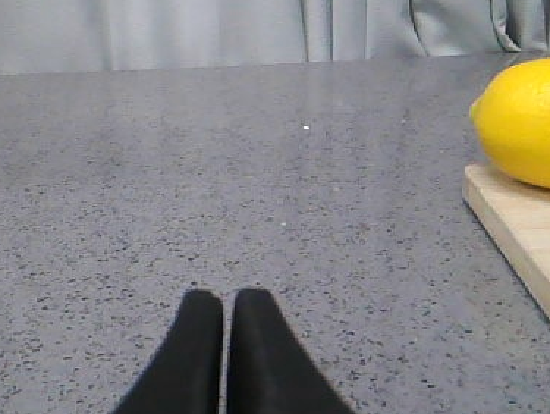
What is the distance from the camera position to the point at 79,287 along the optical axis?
0.331 m

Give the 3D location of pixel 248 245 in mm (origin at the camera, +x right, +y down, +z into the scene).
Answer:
(-13, 19, 364)

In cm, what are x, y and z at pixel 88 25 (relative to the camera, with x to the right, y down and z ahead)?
(-18.1, -17.6, 68.2)

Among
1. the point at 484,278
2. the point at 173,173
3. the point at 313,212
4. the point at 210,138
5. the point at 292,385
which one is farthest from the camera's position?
the point at 210,138

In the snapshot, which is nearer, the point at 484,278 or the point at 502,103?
the point at 484,278

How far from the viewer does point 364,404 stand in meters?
0.259

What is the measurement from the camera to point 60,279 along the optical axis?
1.108 feet

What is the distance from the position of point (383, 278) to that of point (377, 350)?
53 millimetres

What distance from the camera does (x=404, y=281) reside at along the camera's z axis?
13.04 inches

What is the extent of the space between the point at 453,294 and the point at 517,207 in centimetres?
6.2

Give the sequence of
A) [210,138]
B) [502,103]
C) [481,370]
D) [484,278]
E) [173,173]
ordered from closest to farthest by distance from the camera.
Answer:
1. [481,370]
2. [484,278]
3. [502,103]
4. [173,173]
5. [210,138]

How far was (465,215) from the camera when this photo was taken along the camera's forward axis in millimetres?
389

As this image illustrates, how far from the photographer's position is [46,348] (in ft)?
0.947

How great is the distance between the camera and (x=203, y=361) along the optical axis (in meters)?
0.091

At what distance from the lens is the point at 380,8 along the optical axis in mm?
681

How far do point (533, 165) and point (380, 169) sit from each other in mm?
116

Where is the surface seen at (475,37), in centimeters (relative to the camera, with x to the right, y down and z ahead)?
(19.5, -16.5, 70.5)

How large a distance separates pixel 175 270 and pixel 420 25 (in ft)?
1.515

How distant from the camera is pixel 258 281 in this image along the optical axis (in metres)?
0.332

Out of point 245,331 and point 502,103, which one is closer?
point 245,331

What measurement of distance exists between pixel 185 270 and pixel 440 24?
1.528 feet

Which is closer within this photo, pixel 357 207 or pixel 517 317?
pixel 517 317

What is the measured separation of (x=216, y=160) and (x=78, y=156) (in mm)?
97
